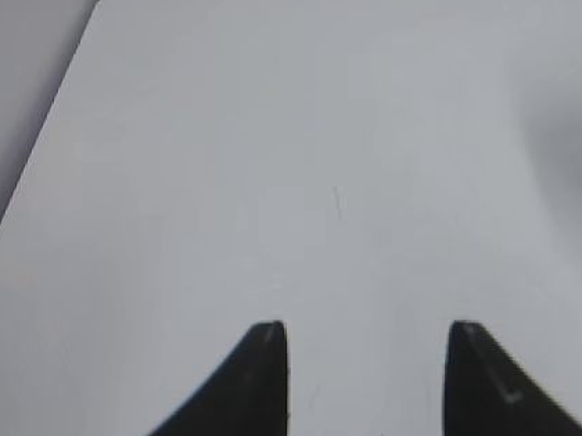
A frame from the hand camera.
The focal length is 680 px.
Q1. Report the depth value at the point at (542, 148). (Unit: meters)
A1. 0.476 meters

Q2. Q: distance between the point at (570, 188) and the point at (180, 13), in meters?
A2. 0.412 meters

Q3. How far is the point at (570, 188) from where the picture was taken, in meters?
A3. 0.449 meters

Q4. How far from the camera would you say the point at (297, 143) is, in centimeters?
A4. 52.0 centimeters

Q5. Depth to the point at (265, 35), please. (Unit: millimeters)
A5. 623 millimeters

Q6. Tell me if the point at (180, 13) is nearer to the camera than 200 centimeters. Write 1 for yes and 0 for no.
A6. 1

